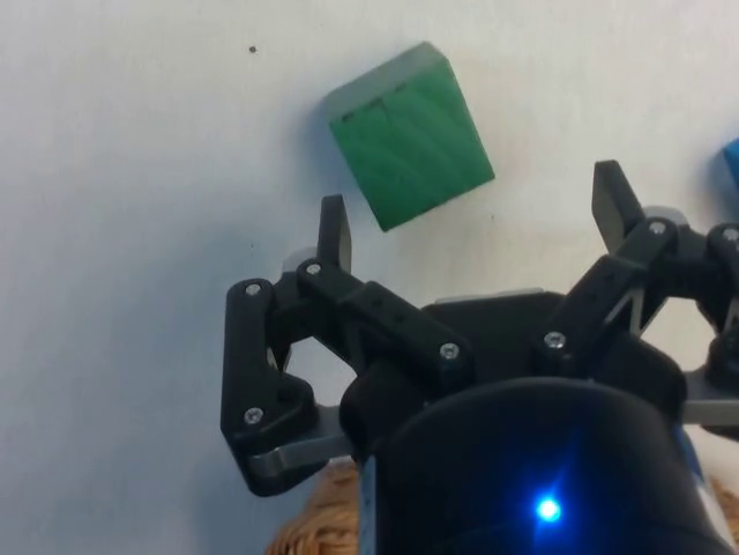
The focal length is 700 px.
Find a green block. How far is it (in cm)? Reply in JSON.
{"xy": [404, 132], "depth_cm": 26.1}
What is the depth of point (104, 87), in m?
0.293
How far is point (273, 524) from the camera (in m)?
0.402
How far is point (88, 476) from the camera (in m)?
0.377
